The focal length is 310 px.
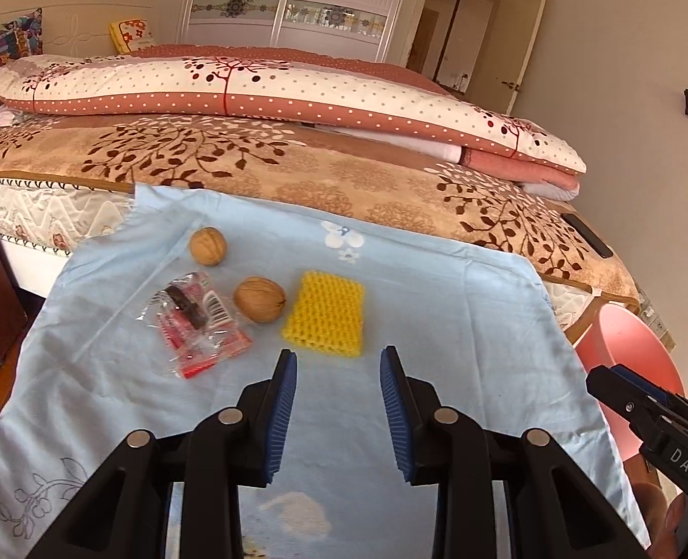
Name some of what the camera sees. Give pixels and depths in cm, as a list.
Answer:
- crumpled wrapper (197, 328): 18.8 cm
- yellow sponge (327, 314): 23.8 cm

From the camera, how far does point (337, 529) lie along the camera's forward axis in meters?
0.13

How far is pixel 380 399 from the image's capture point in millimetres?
206

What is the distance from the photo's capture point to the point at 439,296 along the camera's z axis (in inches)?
12.14

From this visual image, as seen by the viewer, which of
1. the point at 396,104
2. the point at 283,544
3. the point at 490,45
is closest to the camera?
the point at 283,544

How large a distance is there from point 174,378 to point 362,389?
0.420 ft

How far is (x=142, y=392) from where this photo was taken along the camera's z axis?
6.32 inches

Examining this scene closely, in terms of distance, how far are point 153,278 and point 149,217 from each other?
7.9 cm

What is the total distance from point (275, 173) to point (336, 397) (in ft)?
1.06

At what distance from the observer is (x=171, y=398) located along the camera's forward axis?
16.5 centimetres

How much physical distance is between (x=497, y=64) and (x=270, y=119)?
283.9 centimetres

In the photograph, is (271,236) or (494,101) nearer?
(271,236)

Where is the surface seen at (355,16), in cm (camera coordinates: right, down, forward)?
(9.9, -201.9, 178.2)

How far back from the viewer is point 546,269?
1.489 feet

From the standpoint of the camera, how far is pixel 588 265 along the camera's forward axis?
18.58 inches

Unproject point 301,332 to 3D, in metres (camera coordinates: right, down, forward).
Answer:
(-0.031, 0.038, 0.221)

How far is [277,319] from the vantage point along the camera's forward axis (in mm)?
237

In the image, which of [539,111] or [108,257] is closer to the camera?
[108,257]
